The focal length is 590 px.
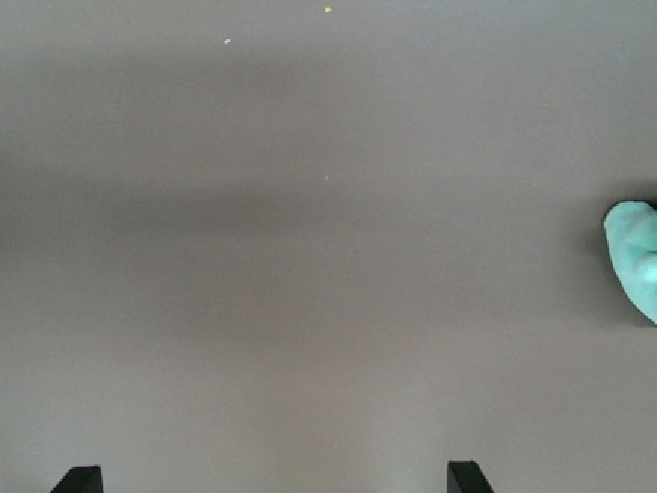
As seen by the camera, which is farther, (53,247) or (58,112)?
(53,247)

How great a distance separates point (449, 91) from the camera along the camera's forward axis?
472 millimetres

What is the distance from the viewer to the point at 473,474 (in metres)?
0.140

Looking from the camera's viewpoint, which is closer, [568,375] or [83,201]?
[83,201]

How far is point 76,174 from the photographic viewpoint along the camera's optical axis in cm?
51.7

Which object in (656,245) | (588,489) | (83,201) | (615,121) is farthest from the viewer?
(588,489)

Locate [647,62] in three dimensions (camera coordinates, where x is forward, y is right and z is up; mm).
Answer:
(454, 245, 141)

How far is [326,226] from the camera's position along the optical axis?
1.716ft

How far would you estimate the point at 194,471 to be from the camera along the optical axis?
25.52 inches

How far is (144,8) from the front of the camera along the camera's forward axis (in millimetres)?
459

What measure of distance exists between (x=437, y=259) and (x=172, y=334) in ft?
0.882

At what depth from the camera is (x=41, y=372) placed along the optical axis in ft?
1.990

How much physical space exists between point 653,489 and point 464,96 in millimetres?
471

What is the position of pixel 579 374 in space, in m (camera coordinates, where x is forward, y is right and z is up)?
(0.568, 0.243, -0.124)

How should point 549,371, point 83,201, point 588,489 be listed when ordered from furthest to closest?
point 588,489 → point 549,371 → point 83,201

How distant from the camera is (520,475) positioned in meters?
0.623

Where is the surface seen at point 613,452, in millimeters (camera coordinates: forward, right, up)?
(604, 296, -214)

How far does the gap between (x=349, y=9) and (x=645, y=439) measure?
19.98 inches

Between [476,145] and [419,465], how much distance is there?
34.8cm

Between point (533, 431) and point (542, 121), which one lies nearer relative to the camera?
point (542, 121)

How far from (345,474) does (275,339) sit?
18.5 cm

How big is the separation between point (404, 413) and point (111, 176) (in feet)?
1.206

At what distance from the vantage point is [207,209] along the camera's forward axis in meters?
0.523
